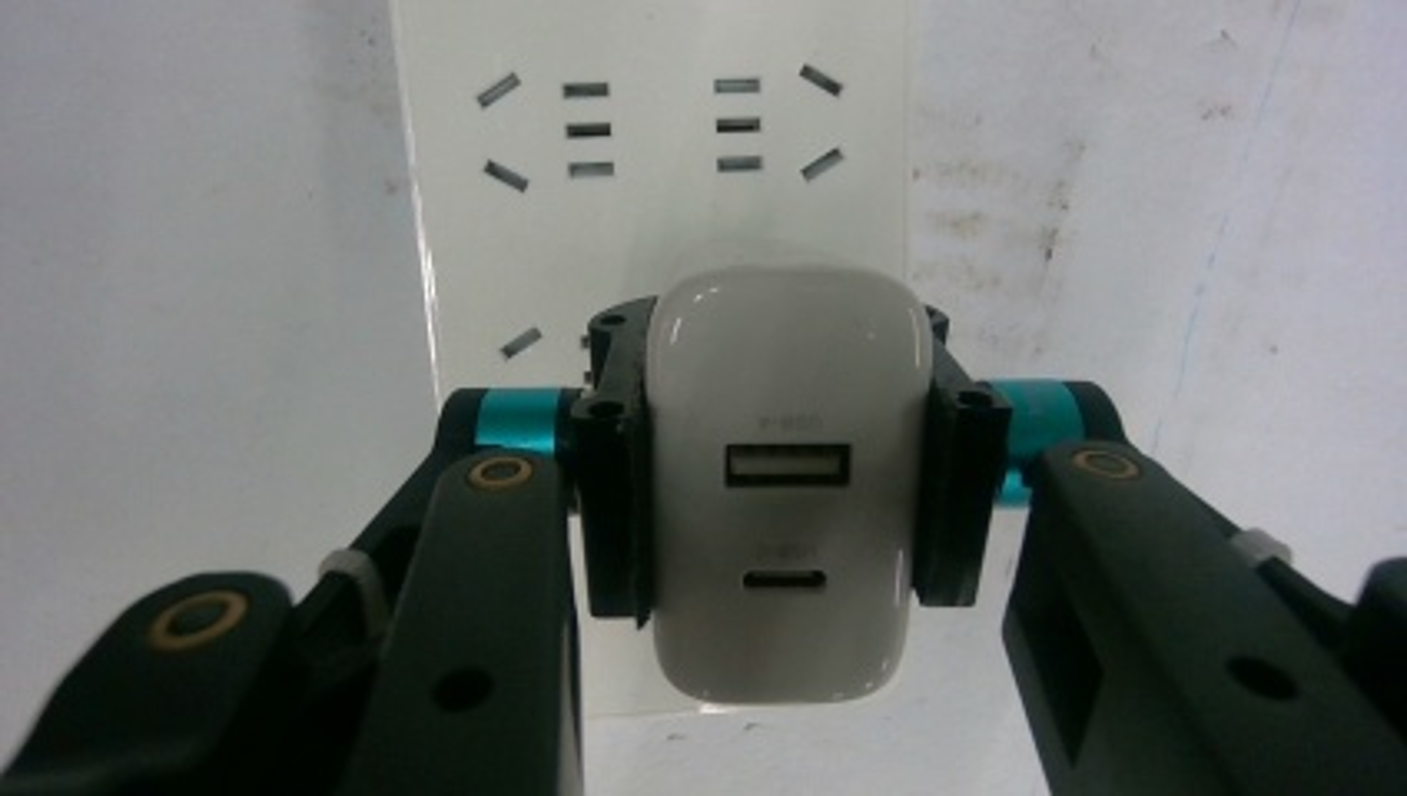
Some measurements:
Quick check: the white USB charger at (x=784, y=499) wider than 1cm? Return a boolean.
True
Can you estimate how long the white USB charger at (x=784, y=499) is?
5.5cm.
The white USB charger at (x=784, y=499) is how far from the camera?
Close to 8.5cm.
